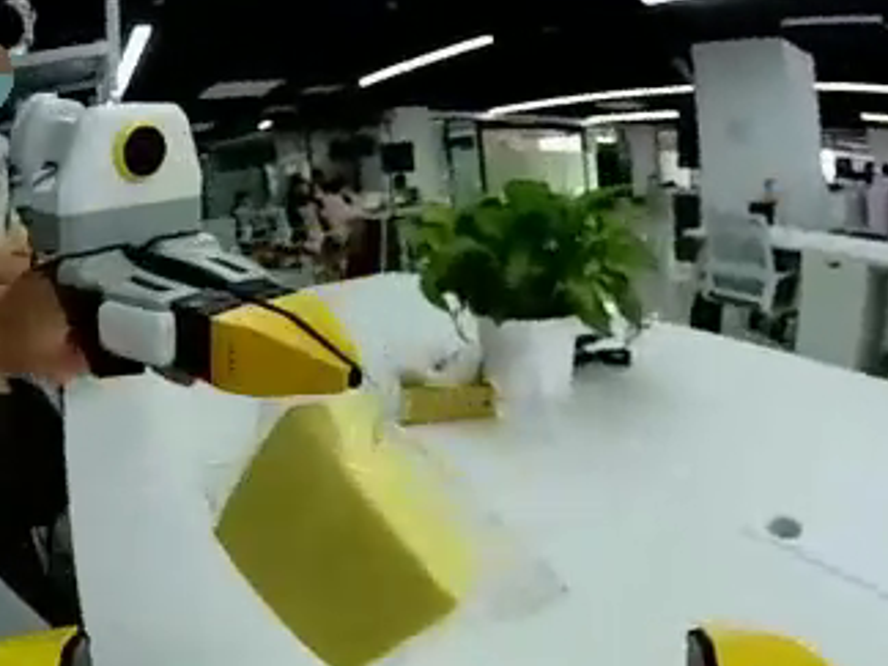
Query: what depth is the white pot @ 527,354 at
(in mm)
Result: That's 790 mm.
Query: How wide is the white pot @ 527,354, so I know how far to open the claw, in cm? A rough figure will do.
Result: 13 cm
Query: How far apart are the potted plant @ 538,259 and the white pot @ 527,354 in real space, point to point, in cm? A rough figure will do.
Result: Approximately 14 cm.
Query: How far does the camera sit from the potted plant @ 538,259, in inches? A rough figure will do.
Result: Estimated at 29 in.
